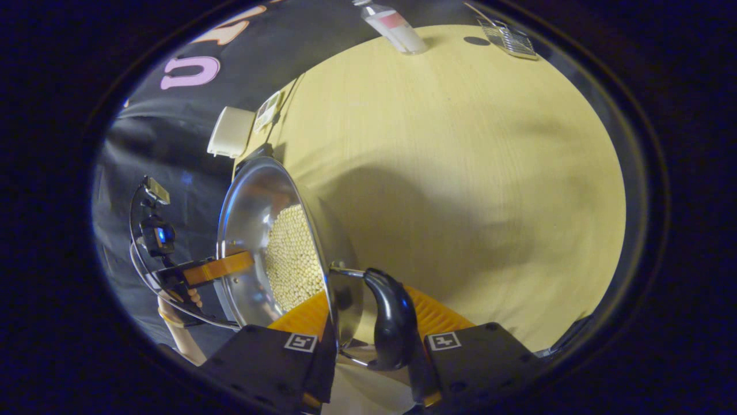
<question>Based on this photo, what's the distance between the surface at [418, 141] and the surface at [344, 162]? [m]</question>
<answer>0.129 m</answer>
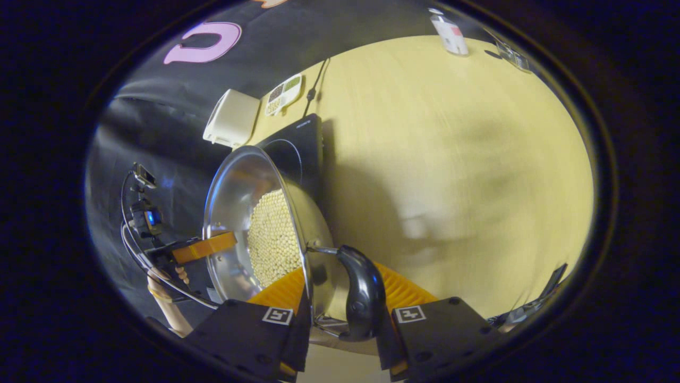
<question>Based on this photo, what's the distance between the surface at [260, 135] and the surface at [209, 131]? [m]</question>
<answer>0.183 m</answer>
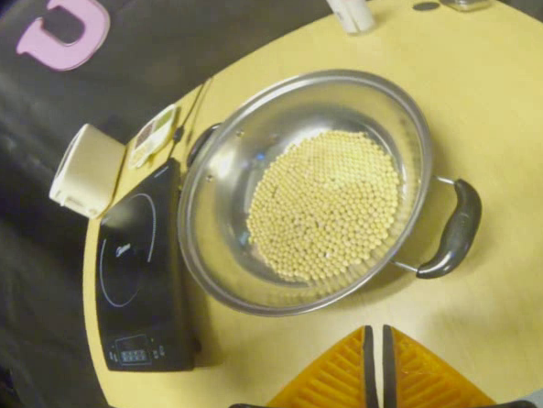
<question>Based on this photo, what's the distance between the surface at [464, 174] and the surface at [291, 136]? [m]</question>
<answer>0.213 m</answer>
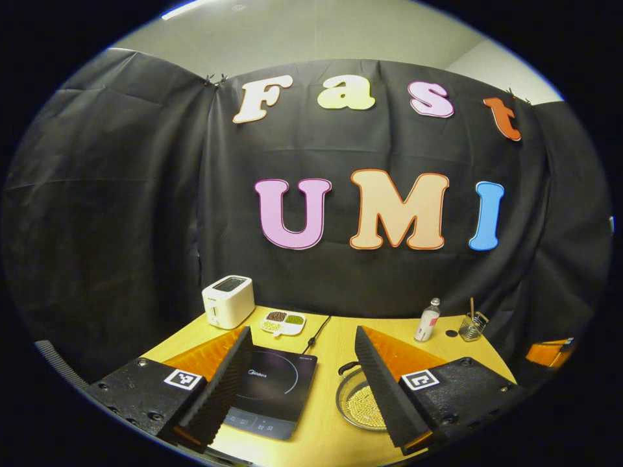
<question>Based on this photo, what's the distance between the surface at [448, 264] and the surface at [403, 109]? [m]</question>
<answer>0.668 m</answer>
